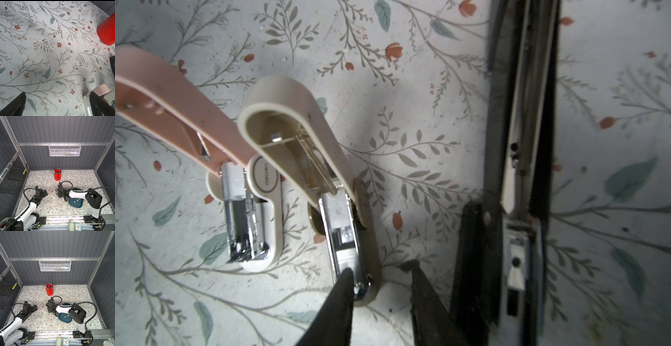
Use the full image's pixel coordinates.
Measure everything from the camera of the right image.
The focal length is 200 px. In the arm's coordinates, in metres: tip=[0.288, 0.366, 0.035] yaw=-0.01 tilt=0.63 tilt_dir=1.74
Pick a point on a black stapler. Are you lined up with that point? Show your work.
Black stapler: at (518, 179)
Spot straight below the gripper: (385, 264)
Offset right in the picture ≈ 0.067 m
Offset up in the picture ≈ 0.045 m
Picture right, in the arm's axes = (cos(yaw), sin(yaw)) = (cos(-0.01), sin(-0.01)) = (1.000, -0.010)
Picture up, in the arm's axes = (-sin(yaw), cos(yaw)) = (0.010, 1.000)
Move = offset right × picture right + offset up × picture up = 0.067 × (1.000, -0.010) + 0.045 × (0.010, 1.000) = (0.067, 0.044) m
New position = tip + move = (0.288, 0.366) + (0.067, 0.044) = (0.355, 0.410) m
Distance to move = √(0.067² + 0.044²) = 0.080 m
Lined up (within 0.02 m)? 0.080 ≥ 0.02, so no
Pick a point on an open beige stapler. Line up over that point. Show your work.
Open beige stapler: at (344, 228)
Spot straight below the gripper: (385, 264)
Offset right in the picture ≈ -0.019 m
Offset up in the picture ≈ 0.023 m
Picture right, in the arm's axes = (cos(yaw), sin(yaw)) = (cos(-0.01), sin(-0.01)) = (1.000, -0.010)
Picture up, in the arm's axes = (-sin(yaw), cos(yaw)) = (0.010, 1.000)
Move = offset right × picture right + offset up × picture up = -0.019 × (1.000, -0.010) + 0.023 × (0.010, 1.000) = (-0.019, 0.023) m
New position = tip + move = (0.288, 0.366) + (-0.019, 0.023) = (0.269, 0.389) m
Distance to move = √((-0.019)² + 0.023²) = 0.030 m
Lined up to begin with (within 0.02 m)? 0.030 ≥ 0.02, so no
